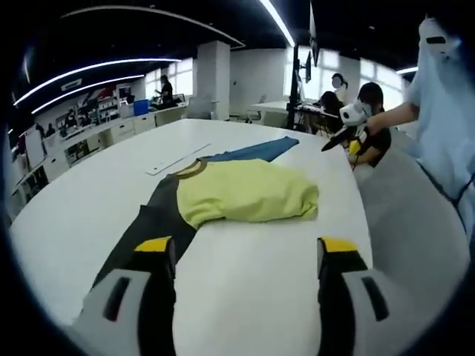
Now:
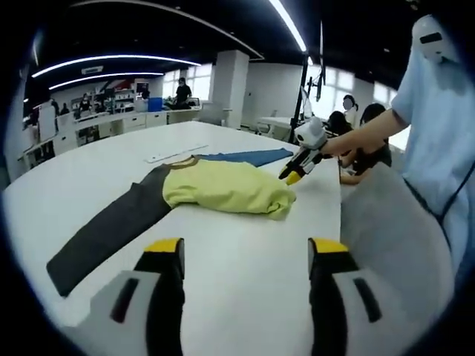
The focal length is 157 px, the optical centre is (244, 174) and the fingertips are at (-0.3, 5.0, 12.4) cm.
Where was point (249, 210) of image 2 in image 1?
[283, 215]
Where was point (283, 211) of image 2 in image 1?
[315, 210]
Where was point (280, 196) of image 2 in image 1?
[310, 194]
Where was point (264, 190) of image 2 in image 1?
[294, 190]
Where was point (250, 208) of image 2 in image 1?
[285, 213]
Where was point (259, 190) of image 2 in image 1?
[289, 191]
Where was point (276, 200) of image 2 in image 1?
[307, 199]
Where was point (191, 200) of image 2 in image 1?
[218, 216]
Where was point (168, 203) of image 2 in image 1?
[191, 224]
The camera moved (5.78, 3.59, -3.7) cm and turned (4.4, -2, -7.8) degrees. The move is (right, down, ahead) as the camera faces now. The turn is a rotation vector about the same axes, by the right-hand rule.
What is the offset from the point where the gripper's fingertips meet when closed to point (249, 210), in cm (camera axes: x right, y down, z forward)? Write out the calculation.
In image 1: (283, 215)
Lens distortion: small
With the camera's turn undone = (283, 215) rotated by (-4.4, 2, 7.8) degrees = (283, 234)
Parallax in x = 283 − 249 = 34 px
Pixels from centre = 283 − 244 = 39 px
Depth = (focal length × move right − pixels from centre × move ahead) / parallax = (157 × 5.78 − 39 × (-3.7)) / 34 = (907.46 − (-144.3)) / 34 = 1051.76 / 34 = 30.9 cm
Right of the camera ≈ 0.8 cm
Down from the camera ≈ 7.2 cm
From the fingertips = (right, down, depth) − fingertips = (0.8, 7.2, 30.9) − (-0.3, 5.0, 12.4) = (1.1, 2.2, 18.5) cm
Between the fingers? no
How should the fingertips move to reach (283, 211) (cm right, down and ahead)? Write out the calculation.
In image 1: (315, 210)
Lens distortion: too large to triangulate
Depth ≈ 31.7 cm
Right of the camera ≈ 8.0 cm
Down from the camera ≈ 7.8 cm
From the fingertips = (right, down, depth) − fingertips = (8.0, 7.8, 31.7) − (-0.3, 5.0, 12.4) = (8.3, 2.8, 19.3) cm
Between the fingers? no
